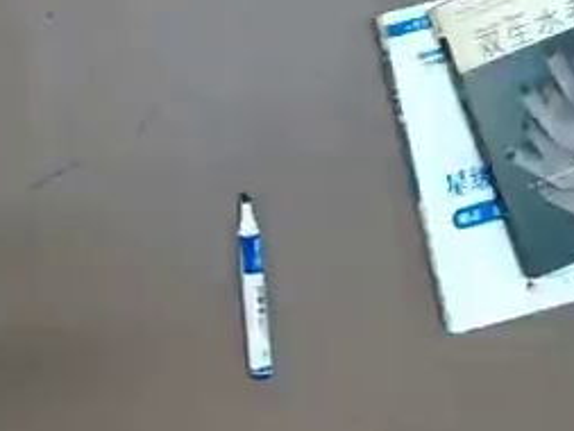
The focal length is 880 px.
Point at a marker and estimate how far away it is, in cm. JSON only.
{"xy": [255, 291], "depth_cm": 63.7}
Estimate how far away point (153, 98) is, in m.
0.625
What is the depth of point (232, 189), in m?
0.633
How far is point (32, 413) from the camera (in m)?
0.640
